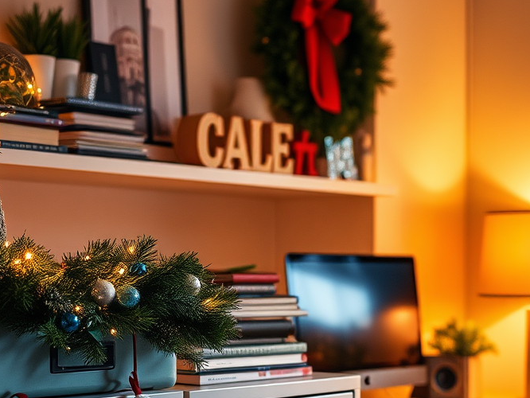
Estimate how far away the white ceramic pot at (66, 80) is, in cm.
272.7
